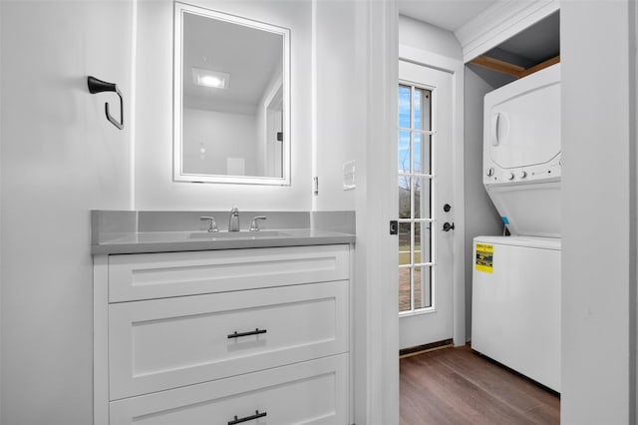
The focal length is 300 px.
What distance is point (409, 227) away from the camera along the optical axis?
212cm

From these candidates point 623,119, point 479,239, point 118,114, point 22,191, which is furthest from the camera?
point 479,239

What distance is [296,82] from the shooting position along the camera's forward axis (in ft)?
5.93

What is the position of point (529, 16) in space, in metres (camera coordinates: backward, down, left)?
(-1.83, -1.21, -1.31)

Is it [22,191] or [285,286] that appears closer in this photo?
[22,191]

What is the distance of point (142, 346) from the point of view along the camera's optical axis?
979 millimetres

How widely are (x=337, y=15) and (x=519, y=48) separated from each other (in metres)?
1.70

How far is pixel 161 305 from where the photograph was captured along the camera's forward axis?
1.00 m

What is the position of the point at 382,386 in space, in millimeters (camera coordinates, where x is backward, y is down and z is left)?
(-1164, 685, -249)

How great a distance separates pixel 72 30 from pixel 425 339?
236cm

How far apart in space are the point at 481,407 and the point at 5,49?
2.10m

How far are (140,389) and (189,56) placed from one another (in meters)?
1.57

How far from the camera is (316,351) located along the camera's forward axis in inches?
47.6

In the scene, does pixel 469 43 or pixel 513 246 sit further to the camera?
pixel 469 43

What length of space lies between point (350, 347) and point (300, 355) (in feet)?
0.74

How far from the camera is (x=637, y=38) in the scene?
38 centimetres

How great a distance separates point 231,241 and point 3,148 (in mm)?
668

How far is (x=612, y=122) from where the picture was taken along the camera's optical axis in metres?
0.40

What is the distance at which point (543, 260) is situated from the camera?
5.40 ft

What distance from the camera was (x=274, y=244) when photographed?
45.5 inches

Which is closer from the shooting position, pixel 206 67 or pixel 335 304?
pixel 335 304

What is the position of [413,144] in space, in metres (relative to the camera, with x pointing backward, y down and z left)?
(-2.12, -0.49, -0.68)

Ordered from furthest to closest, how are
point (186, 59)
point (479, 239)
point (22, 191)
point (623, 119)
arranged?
point (479, 239) → point (186, 59) → point (22, 191) → point (623, 119)
